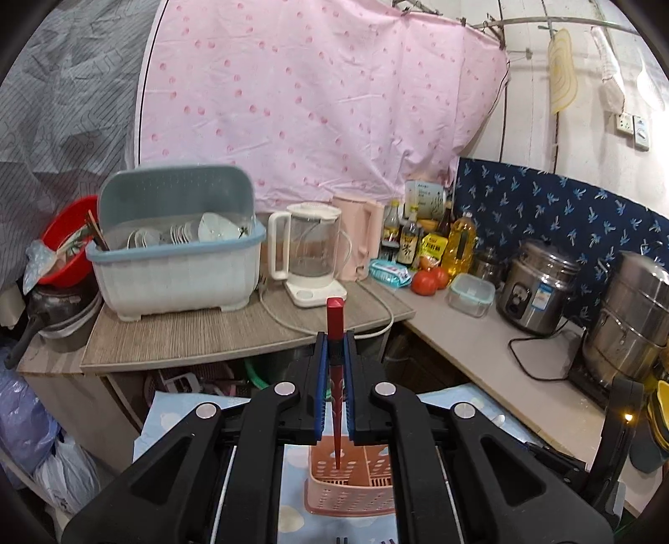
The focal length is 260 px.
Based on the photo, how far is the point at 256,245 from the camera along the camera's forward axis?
511mm

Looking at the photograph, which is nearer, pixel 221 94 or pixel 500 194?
pixel 221 94

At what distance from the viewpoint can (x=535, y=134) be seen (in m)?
0.748

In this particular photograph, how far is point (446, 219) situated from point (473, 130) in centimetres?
47.4

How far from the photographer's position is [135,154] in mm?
480

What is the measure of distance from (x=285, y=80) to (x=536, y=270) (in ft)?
2.990

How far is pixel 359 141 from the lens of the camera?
31.21 inches

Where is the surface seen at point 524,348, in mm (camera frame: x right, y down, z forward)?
(532, 216, 557)

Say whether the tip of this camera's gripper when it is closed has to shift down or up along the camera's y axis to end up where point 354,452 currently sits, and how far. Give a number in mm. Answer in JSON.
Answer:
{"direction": "down", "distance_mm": 173}

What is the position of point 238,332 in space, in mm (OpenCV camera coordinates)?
(-198, 124, 493)

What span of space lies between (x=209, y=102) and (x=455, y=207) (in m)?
1.130

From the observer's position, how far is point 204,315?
51.6cm

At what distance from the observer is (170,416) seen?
12.88 inches

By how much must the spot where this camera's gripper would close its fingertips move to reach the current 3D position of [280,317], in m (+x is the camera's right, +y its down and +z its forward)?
(-0.120, 0.068, 0.428)

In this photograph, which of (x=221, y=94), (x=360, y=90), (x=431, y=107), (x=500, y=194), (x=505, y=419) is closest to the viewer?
(x=505, y=419)

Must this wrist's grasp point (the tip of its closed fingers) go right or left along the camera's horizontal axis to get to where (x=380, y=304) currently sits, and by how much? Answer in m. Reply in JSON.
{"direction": "right", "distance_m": 0.122}

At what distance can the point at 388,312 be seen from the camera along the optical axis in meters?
0.640

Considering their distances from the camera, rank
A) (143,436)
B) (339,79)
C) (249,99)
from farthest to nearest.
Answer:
1. (339,79)
2. (249,99)
3. (143,436)

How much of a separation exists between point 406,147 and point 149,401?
1253 mm

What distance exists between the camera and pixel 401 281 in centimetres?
82.3

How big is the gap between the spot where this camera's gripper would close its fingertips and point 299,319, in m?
0.449

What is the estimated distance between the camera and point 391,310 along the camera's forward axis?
65.0 centimetres

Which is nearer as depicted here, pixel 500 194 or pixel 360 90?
pixel 360 90

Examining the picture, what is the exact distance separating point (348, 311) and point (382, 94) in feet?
2.511

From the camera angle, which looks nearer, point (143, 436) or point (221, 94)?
point (143, 436)

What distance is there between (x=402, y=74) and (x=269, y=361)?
1136 mm

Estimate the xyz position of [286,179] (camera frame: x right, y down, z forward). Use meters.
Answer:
(-0.148, -0.279, 0.737)
